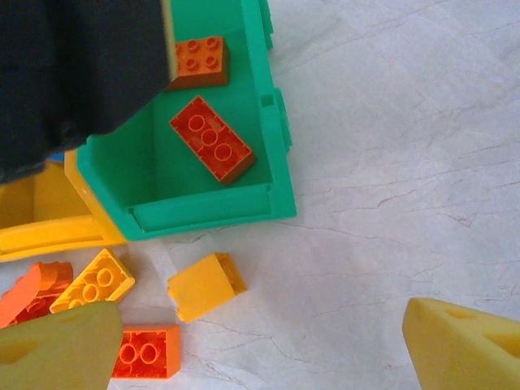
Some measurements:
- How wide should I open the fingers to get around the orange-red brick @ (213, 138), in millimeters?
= 31
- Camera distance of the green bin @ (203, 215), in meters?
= 0.206
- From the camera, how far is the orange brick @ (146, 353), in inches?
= 8.7
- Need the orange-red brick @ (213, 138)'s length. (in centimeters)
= 6.7
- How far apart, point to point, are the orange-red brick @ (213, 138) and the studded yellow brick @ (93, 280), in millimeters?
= 140
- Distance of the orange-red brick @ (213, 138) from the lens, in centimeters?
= 24.0
